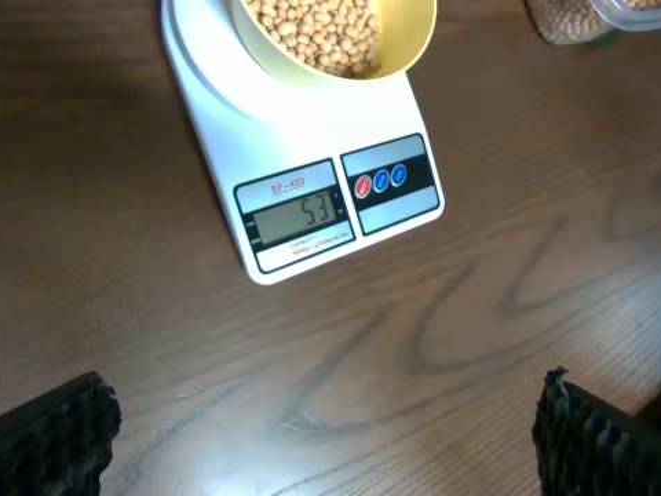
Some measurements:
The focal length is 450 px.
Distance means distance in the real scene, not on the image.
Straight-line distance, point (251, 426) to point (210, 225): 0.125 meters.
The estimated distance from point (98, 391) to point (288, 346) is 0.195 meters.
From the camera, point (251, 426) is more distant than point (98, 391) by 0.177 meters.
